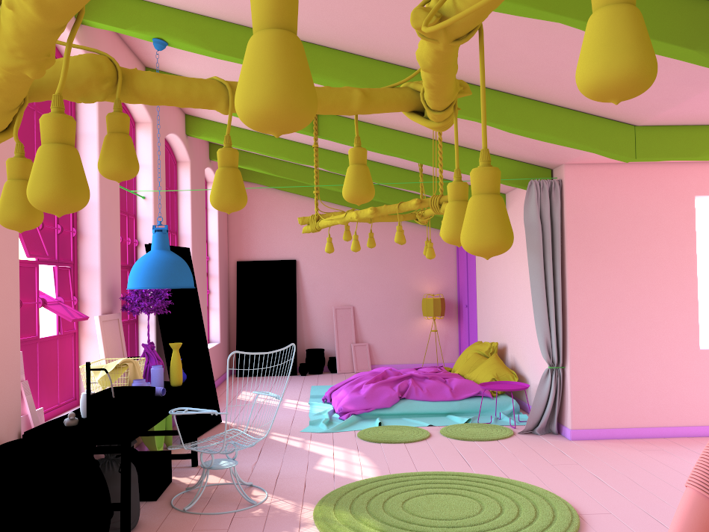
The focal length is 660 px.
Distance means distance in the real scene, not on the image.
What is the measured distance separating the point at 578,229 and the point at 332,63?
3338 mm

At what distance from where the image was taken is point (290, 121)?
79cm

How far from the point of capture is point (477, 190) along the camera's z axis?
4.17 feet

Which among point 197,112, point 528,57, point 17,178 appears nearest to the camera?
point 17,178

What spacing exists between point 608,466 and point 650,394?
1.42 m

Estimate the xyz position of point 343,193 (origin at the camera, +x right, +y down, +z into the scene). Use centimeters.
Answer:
(-3, -22, 204)

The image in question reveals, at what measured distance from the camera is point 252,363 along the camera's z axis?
12.5m

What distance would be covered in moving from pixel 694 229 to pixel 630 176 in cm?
89

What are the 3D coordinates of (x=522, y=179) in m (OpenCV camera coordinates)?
(1.87, -0.96, 7.39)

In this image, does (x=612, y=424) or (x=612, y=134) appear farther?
(x=612, y=424)

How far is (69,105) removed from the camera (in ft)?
18.5

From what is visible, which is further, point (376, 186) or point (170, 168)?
point (376, 186)

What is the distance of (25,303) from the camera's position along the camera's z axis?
4.69m

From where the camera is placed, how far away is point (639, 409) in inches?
277

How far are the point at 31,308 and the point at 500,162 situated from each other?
16.2 feet

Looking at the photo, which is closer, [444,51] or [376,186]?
[444,51]

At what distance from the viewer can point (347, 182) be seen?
6.64 feet

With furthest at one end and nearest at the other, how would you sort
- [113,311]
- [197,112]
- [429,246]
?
[197,112]
[429,246]
[113,311]

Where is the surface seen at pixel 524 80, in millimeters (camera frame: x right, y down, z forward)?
(1282, -1396, 5005)

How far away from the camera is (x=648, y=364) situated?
705 centimetres

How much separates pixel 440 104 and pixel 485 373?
744cm

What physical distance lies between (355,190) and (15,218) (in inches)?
36.5

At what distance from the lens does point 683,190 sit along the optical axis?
712 cm
